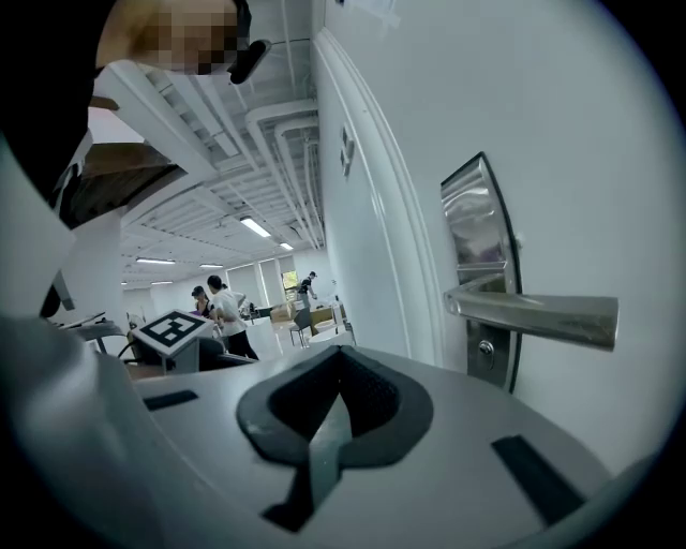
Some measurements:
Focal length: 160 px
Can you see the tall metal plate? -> yes
